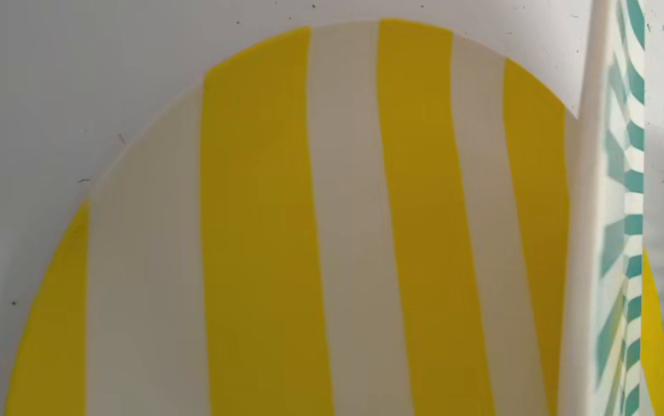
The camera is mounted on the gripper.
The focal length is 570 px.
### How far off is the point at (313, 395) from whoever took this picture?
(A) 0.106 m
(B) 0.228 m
(B) 0.228 m

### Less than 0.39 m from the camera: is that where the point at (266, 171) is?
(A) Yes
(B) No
(A) Yes

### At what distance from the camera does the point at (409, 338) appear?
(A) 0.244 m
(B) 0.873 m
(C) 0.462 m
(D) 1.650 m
(A) 0.244 m

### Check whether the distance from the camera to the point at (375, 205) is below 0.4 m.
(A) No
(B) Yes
(B) Yes

